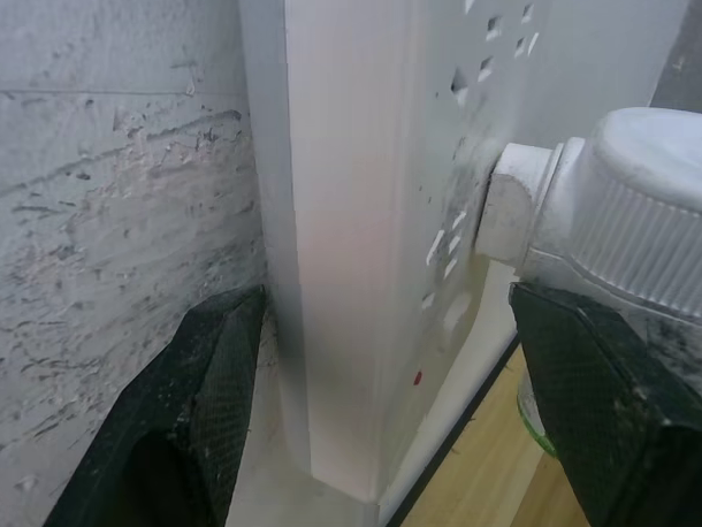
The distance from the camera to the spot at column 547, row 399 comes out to 8.0 cm.
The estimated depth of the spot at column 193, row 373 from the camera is 6.5 cm.
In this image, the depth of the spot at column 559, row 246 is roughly 9.3 cm.
